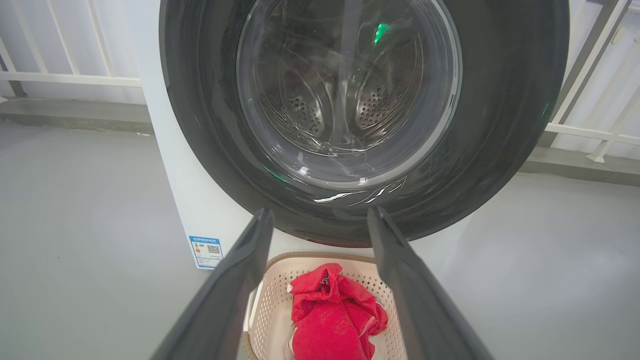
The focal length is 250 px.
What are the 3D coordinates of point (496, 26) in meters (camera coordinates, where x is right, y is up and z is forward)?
(0.214, 0.202, 0.284)

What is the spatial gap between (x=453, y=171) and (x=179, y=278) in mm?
675

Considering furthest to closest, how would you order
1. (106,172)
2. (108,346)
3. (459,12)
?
(106,172) > (108,346) > (459,12)

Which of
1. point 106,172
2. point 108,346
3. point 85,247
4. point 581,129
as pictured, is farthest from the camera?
point 581,129

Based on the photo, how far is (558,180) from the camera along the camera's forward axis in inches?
53.34

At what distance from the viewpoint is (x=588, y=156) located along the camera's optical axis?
1365 millimetres

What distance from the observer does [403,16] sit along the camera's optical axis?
33.8 centimetres

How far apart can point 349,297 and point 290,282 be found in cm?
13.7

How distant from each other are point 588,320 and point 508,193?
65.4 cm

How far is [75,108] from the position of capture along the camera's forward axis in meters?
1.126

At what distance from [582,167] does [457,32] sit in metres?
1.608

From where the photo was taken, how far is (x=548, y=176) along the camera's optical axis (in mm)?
1376

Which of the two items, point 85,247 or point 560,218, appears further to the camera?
point 560,218

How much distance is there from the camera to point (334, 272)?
1.505 feet

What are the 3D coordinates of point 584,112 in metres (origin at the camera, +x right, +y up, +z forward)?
(1.453, 0.439, 1.260)

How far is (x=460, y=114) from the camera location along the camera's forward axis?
1.168 ft

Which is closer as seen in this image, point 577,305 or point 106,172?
point 577,305

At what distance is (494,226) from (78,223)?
1464 millimetres

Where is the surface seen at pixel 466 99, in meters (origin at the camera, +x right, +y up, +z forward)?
(0.209, 0.133, 0.343)

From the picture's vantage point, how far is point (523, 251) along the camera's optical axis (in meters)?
0.847

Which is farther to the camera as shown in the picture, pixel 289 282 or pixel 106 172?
pixel 106 172

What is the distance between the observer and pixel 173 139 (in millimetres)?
415

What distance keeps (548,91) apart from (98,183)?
4.154 ft
